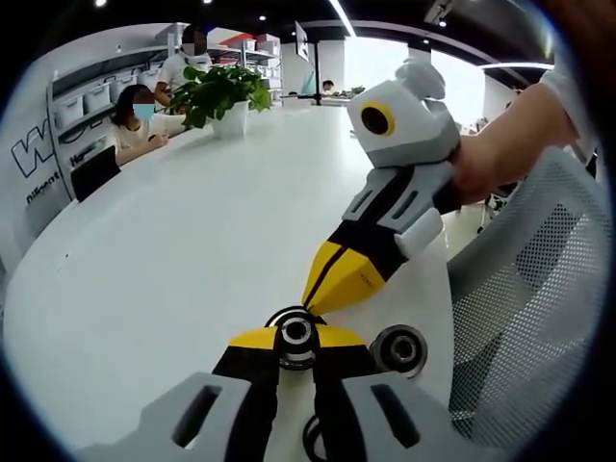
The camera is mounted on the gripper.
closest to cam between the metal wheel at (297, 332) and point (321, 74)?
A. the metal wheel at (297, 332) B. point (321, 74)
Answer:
A
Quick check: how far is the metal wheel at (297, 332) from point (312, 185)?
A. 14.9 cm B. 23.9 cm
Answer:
B
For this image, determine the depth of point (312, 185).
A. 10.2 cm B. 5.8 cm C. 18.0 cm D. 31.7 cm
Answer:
D
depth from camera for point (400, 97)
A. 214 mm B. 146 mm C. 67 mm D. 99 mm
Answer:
D
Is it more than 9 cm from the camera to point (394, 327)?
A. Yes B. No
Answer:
A
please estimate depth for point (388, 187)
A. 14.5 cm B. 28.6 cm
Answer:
A
